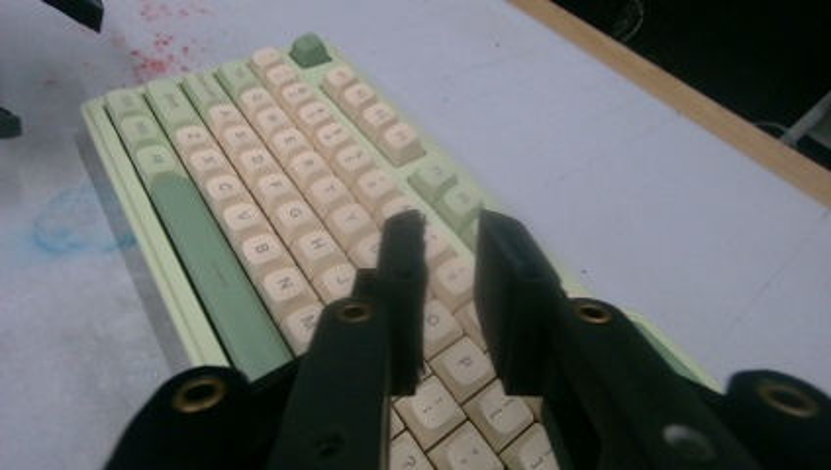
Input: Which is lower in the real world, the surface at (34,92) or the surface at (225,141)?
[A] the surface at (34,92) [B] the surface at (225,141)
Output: [A]
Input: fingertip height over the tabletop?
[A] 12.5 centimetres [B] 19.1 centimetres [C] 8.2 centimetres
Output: [C]
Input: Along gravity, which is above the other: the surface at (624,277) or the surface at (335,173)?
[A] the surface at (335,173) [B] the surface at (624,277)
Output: [A]
